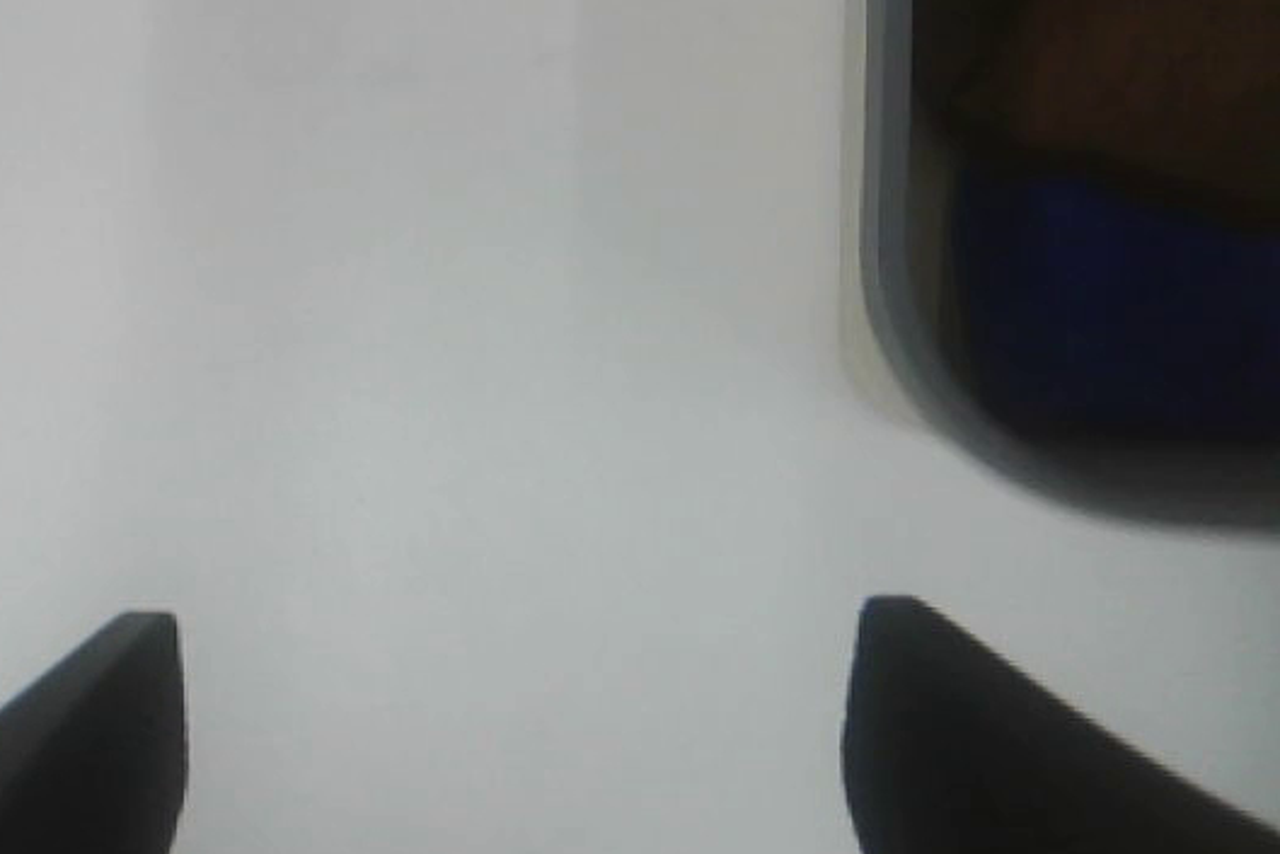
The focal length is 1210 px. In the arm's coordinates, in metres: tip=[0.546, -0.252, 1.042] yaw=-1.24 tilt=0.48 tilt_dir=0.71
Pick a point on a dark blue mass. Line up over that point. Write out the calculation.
Dark blue mass: pixel (1111, 313)
Where the gripper would land: (648, 544)
Gap right in the image ~ 0.140 m
Gap up in the image ~ 0.072 m
Image right, in the arm's axes = (cos(yaw), sin(yaw)) = (cos(-1.24), sin(-1.24)) = (0.325, -0.946)
Image up, in the arm's axes = (-sin(yaw), cos(yaw)) = (0.946, 0.325)
Move = gap right * image right + gap up * image up = 0.140 * (0.325, -0.946) + 0.072 * (0.946, 0.325) = (0.114, -0.109) m
Goal = tip + move = (0.546, -0.252) + (0.114, -0.109) = (0.660, -0.361) m
Distance to move = sqrt(0.114**2 + (-0.109)**2) = 0.158 m
Lined up before moving (within 0.02 m)? 0.158 >= 0.02, so no
